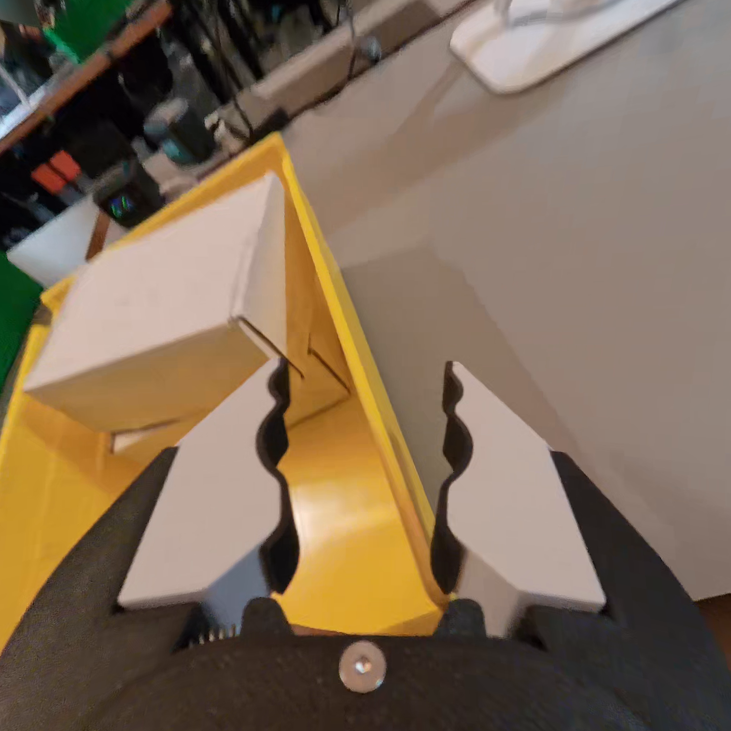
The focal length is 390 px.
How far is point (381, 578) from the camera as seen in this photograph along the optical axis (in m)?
0.193

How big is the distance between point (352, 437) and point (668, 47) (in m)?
0.369

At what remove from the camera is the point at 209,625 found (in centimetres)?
5.9

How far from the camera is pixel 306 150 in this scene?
471 millimetres

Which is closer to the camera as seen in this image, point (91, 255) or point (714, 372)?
point (714, 372)

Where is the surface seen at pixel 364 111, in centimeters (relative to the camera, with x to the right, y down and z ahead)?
(0.0, -27.6, 45.8)

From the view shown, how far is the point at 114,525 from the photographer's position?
0.233 feet

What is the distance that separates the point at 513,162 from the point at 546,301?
139 millimetres

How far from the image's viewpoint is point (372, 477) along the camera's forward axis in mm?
225

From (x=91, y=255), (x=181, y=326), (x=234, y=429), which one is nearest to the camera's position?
(x=234, y=429)

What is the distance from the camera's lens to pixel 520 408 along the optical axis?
0.214 metres

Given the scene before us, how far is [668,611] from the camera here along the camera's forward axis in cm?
5.6

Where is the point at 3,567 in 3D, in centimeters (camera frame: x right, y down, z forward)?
(-17.8, 10.0, 18.4)

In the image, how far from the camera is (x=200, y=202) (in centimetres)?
27.9

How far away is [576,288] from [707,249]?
65 millimetres

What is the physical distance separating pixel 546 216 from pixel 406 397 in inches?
6.25

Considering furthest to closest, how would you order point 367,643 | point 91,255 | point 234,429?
point 91,255 → point 234,429 → point 367,643

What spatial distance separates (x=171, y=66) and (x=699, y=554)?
319.6 centimetres

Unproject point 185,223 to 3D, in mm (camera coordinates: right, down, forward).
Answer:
(-106, -82, 240)

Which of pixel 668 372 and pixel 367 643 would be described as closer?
pixel 367 643

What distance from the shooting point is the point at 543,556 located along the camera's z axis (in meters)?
0.065

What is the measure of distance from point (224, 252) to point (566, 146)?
10.33 inches

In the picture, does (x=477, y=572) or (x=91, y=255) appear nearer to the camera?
(x=477, y=572)
